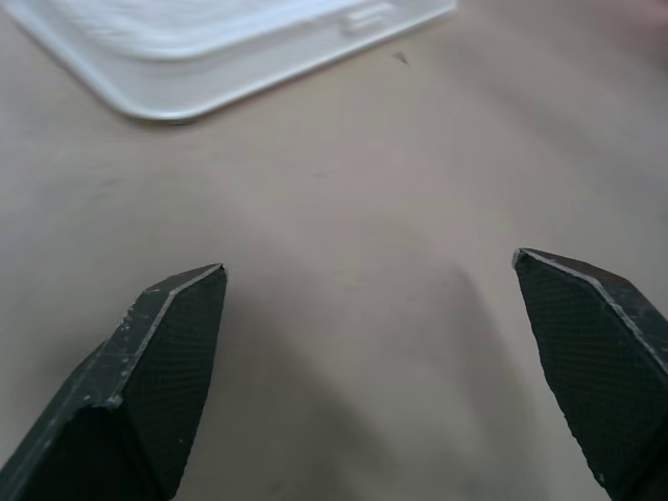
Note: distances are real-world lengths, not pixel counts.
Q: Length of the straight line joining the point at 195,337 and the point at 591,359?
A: 73 mm.
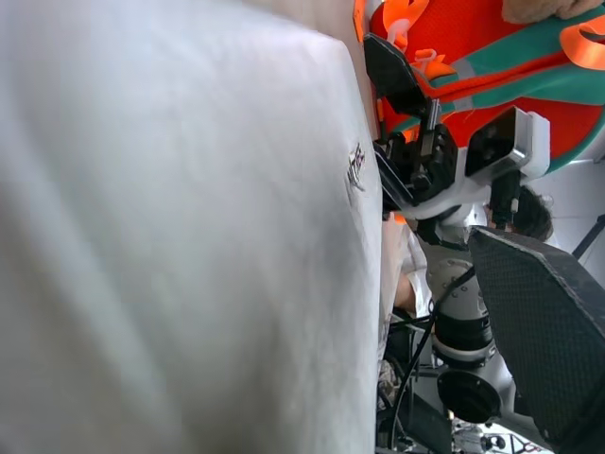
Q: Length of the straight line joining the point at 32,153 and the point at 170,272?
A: 42 mm.
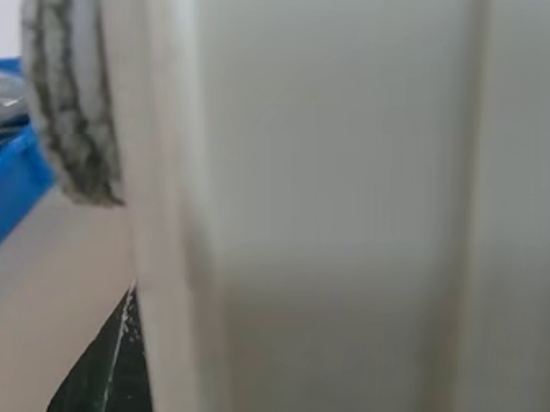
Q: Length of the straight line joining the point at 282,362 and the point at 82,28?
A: 35 mm.
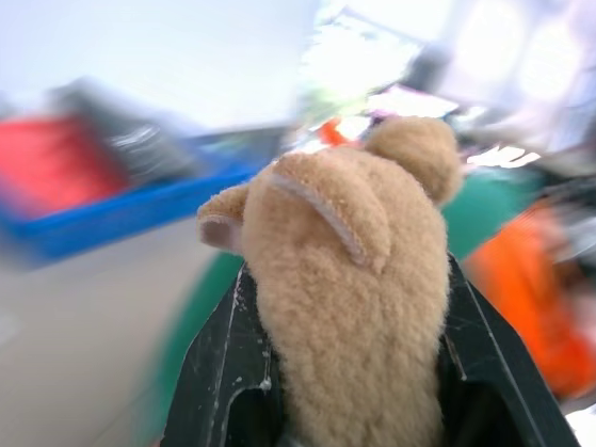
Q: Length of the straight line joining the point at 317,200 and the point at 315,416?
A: 31 mm.
